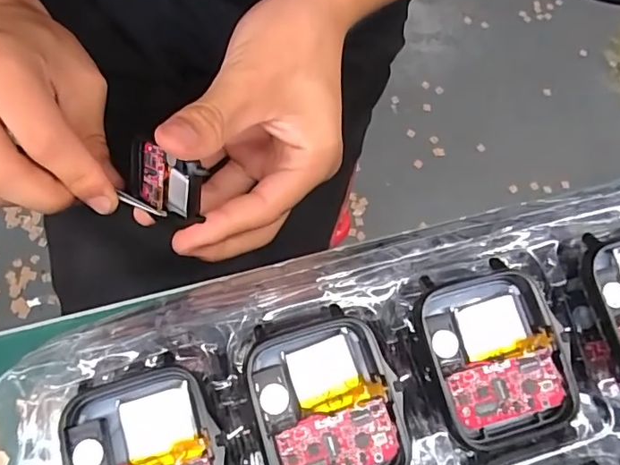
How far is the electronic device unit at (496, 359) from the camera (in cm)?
13.9
